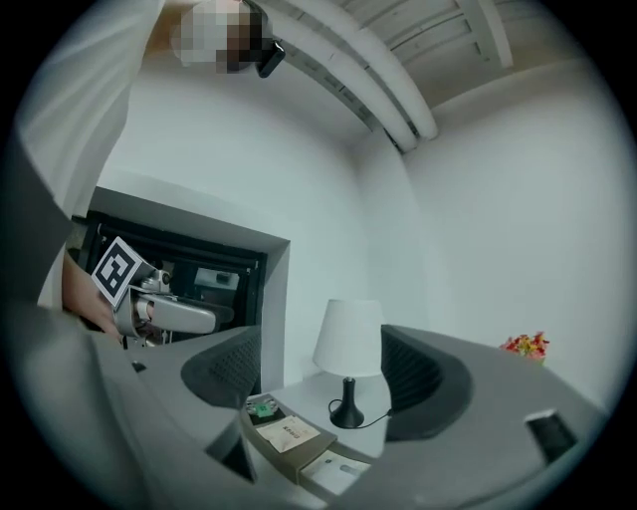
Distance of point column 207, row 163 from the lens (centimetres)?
47.9 centimetres

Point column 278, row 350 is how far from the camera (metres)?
0.553 metres

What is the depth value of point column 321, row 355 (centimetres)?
31.6 centimetres

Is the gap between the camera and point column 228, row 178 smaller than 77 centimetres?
yes

